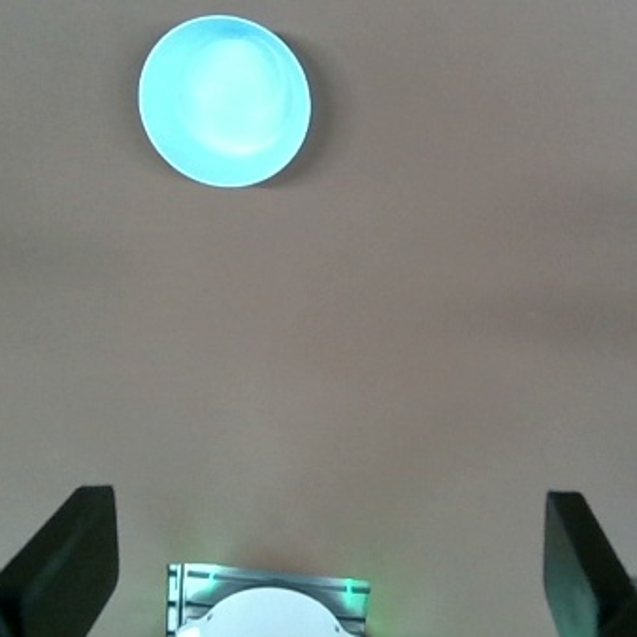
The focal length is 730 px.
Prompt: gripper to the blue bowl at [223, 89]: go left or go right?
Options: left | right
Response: left

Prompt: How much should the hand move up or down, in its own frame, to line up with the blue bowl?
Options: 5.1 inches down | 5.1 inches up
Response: 5.1 inches up

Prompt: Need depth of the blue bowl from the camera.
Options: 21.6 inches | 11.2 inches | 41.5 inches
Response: 21.6 inches

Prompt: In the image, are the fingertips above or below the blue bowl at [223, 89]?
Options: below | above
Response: below

